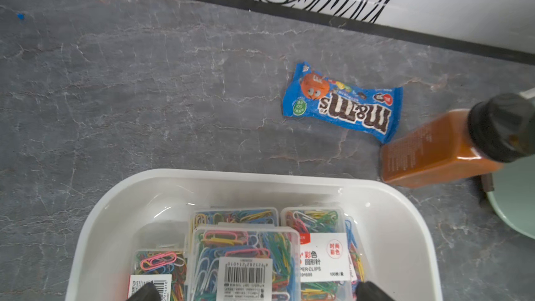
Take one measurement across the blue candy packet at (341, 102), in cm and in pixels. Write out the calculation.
Actual size: about 13.0 cm
Edges: (287, 88), (399, 117)
Size in pixels = sqrt((399 - 287)^2 + (117 - 88)^2) = 116 px
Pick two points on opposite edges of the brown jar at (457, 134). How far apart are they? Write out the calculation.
Actual size: about 5.3 cm
Edges: (450, 111), (471, 176)
Size in pixels = sqrt((471 - 450)^2 + (176 - 111)^2) = 68 px
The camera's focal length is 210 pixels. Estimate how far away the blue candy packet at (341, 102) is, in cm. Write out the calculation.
Distance from the camera = focal length * actual size / size in pixels = 210 * 13.0 / 116 = 23.5 cm
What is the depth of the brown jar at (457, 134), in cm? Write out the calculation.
Distance from the camera = focal length * actual size / size in pixels = 210 * 5.3 / 68 = 16.4 cm
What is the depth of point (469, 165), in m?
0.15
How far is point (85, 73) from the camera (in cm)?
22.3
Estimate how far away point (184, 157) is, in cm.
21.5
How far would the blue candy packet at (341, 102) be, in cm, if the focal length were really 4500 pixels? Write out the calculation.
Distance from the camera = focal length * actual size / size in pixels = 4500 * 13.0 / 116 = 504.3 cm
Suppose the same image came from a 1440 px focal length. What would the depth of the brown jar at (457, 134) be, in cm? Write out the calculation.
Distance from the camera = focal length * actual size / size in pixels = 1440 * 5.3 / 68 = 112.2 cm
